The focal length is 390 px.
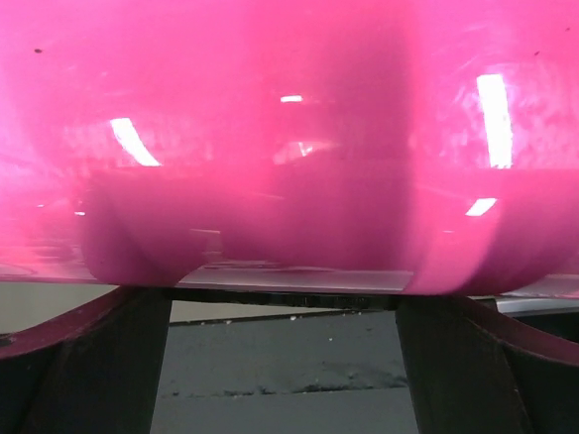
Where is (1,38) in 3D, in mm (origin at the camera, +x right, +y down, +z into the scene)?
(-53, -33, 72)

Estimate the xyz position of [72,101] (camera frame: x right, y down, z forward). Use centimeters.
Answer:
(-4.1, -2.2, 7.3)

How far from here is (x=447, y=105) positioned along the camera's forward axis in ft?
0.209

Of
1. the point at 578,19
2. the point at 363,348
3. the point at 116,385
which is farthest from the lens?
the point at 363,348

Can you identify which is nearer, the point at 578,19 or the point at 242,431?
the point at 578,19

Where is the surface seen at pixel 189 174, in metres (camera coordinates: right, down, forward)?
(-0.019, -0.008, 0.074)

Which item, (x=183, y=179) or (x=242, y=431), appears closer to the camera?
(x=183, y=179)

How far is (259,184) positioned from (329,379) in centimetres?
26.8

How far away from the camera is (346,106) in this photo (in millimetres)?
66

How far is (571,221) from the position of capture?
69 millimetres

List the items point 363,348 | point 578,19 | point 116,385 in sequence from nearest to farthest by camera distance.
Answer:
point 578,19 < point 116,385 < point 363,348

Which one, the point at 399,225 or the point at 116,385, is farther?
the point at 116,385

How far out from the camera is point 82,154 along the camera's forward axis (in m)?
0.075

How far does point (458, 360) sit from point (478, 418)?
0.043 ft

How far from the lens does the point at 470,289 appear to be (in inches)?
3.37

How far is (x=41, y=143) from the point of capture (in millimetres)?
76

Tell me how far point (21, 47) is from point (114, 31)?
19 millimetres

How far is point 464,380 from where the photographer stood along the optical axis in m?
0.087

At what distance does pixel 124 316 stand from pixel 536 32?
0.104 metres

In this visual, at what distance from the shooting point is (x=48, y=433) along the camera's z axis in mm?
69

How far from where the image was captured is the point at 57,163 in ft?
0.252

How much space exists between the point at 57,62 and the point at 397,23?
6.1 cm

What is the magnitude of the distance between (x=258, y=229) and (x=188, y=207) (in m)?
0.014
